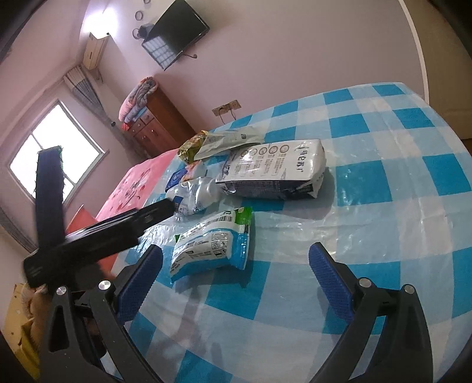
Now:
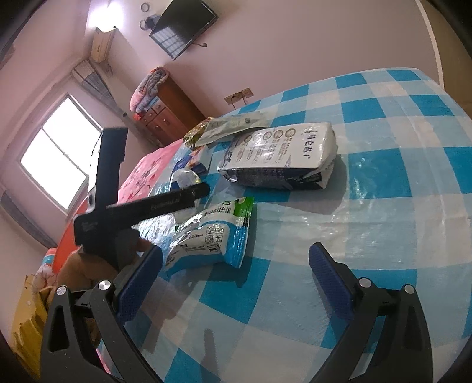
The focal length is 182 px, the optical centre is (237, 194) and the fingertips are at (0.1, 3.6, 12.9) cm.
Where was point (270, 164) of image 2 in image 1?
[267, 177]
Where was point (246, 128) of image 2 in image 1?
[242, 143]
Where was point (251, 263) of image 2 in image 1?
[253, 265]
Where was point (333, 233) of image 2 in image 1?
[325, 235]
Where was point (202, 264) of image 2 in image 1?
[206, 269]
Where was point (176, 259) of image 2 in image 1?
[181, 265]
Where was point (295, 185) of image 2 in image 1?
[289, 196]
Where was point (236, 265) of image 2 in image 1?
[240, 267]
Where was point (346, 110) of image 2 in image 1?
[334, 125]
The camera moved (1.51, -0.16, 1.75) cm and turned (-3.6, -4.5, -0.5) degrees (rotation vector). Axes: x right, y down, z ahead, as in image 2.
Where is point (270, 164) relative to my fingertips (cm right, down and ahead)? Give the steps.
In image 1: (267, 177)
Lens distortion: small
Without the rotation = (267, 177) rotated by (3.6, 4.5, 0.5) degrees = (282, 165)
Parallax in x = 282 - 270 = 12 px
Pixels from centre = 282 - 237 = 45 px
Depth = (focal length · move right - pixels from centre · move ahead) / parallax = (182 · 1.51 - 45 · 1.75) / 12 = (274.82 - 78.75) / 12 = 196.07 / 12 = 16.3 cm
Right of the camera = (x - centre x) · depth / focal length = (270 - 237) · 16.3 / 182 = 3.0 cm
Down from the camera = (y - centre y) · depth / focal length = (164 - 194) · 16.3 / 182 = -2.7 cm
From the fingertips = (right, down, depth) - fingertips = (3.0, -2.7, 16.3) - (0.1, 3.6, 12.9) = (2.9, -6.3, 3.4) cm
Is that point where the fingertips would close? no
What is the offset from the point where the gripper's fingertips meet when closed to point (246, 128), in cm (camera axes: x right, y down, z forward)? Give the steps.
In image 1: (242, 143)
Lens distortion: small
Without the rotation = (242, 143) rotated by (3.6, 4.5, 0.5) degrees = (257, 130)
Parallax in x = 257 - 246 = 11 px
Pixels from centre = 257 - 237 = 20 px
Depth = (focal length · move right - pixels from centre · move ahead) / parallax = (182 · 1.51 - 20 · 1.75) / 11 = (274.82 - 35) / 11 = 239.82 / 11 = 21.8 cm
Right of the camera ≈ 1.1 cm
Down from the camera ≈ -8.3 cm
From the fingertips = (right, down, depth) - fingertips = (1.1, -8.3, 21.8) - (0.1, 3.6, 12.9) = (1.0, -11.9, 8.9) cm
Is that point where the fingertips would close? no
